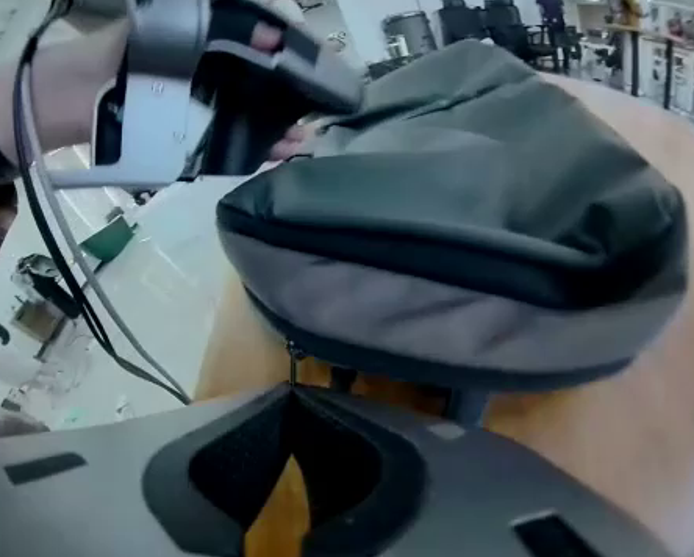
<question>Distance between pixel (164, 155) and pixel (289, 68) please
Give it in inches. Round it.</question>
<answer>Straight line: 3 inches.</answer>
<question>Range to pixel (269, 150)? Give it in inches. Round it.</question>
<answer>The depth is 5 inches.</answer>
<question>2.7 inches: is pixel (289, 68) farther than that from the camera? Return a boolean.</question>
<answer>True</answer>
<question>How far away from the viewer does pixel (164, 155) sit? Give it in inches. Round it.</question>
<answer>It's about 3 inches away.</answer>
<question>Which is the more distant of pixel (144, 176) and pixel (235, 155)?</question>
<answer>Pixel (235, 155) is deeper.</answer>
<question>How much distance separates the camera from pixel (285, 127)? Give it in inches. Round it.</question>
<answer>Looks like 5 inches.</answer>
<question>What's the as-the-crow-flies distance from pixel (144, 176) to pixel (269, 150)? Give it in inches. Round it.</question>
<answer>About 3 inches, straight-line.</answer>
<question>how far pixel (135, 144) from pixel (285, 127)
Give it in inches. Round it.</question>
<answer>Around 4 inches.</answer>
